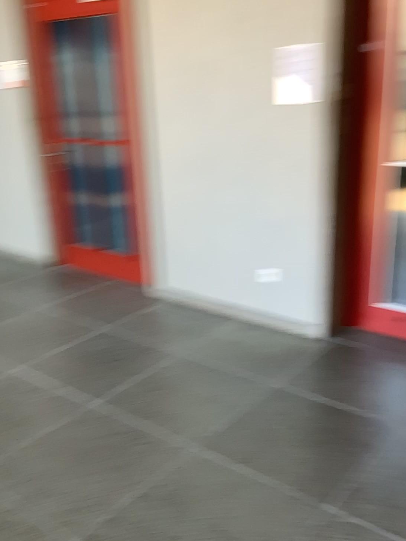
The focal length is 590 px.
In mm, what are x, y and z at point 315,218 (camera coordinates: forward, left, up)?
(3654, -695, 324)

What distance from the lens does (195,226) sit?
13.2 ft

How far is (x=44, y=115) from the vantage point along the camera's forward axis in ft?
15.1

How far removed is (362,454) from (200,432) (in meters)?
0.74

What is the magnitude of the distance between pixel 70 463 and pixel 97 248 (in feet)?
7.81

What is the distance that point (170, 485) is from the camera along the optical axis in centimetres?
241

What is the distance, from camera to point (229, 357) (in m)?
3.49

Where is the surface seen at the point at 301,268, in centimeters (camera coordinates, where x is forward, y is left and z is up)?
(376, -63, 1)

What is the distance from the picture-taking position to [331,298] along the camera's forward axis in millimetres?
3746

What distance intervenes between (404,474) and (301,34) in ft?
7.92

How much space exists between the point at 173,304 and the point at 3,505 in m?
2.12

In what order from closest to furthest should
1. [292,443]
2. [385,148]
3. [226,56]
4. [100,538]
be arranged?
1. [100,538]
2. [292,443]
3. [385,148]
4. [226,56]

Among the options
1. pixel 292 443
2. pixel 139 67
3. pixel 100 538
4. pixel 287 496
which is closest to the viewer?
pixel 100 538

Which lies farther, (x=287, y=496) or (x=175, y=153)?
(x=175, y=153)

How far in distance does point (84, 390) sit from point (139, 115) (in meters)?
1.88

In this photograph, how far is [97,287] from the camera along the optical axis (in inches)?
184

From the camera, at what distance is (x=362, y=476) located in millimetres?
2396

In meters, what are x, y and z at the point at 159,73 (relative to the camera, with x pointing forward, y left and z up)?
(3.78, 0.27, 1.24)

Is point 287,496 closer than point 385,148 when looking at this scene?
Yes

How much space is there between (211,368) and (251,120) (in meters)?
1.53

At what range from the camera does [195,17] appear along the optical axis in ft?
11.9

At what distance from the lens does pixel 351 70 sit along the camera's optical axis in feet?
10.7

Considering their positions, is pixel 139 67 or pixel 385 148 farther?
pixel 139 67
